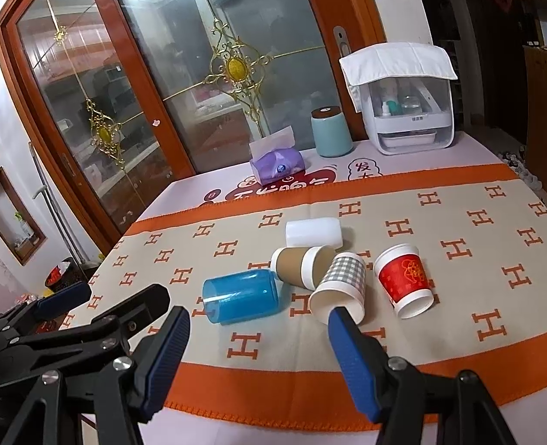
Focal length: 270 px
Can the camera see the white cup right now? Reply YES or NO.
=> YES.
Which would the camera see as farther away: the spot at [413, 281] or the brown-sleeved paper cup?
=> The brown-sleeved paper cup.
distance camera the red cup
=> About 0.285 metres.
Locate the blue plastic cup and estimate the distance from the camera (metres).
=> [243, 296], 0.359 metres
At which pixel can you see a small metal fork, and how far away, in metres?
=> Small metal fork not found.
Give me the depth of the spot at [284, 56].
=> About 0.716 metres.
